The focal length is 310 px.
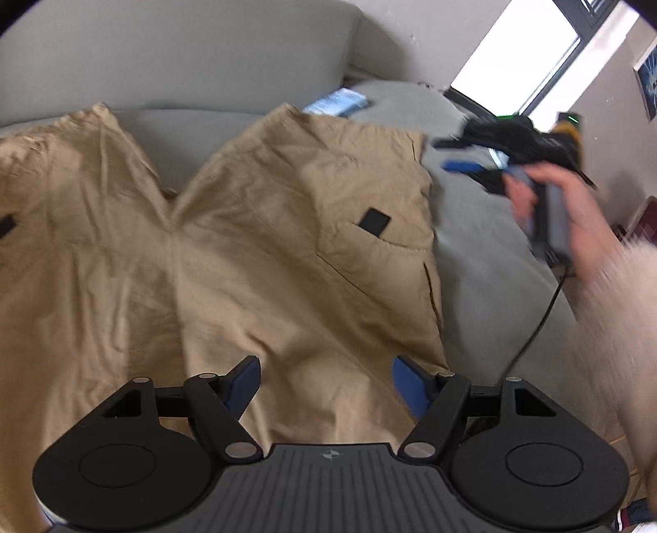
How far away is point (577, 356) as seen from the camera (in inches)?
10.85

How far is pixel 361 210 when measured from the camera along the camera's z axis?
31.9 cm

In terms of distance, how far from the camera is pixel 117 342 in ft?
0.536

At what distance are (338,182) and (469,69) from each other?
0.762 meters

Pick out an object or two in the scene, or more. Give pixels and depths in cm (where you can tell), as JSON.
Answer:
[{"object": "grey upholstered sofa", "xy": [164, 53], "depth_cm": 30.7}, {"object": "light blue packet", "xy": [337, 103], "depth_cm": 42.2}, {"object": "bright window", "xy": [530, 58]}]

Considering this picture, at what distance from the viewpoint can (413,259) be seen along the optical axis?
0.925 ft

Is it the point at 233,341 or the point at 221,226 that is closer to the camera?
the point at 233,341

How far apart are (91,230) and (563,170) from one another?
0.434 m

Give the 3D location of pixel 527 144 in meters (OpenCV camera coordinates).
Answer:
(0.199, -0.146, 0.243)

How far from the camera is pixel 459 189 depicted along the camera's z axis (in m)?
0.343

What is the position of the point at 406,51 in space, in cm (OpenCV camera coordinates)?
(16.8, -54.1, 53.3)

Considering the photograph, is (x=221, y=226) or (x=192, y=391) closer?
(x=192, y=391)

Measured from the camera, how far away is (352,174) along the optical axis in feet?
1.105

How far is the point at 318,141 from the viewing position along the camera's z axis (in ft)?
1.209

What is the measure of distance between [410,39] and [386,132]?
0.377m

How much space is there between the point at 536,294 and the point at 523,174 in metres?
0.135

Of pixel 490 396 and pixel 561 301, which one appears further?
pixel 561 301

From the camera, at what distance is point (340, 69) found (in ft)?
1.420
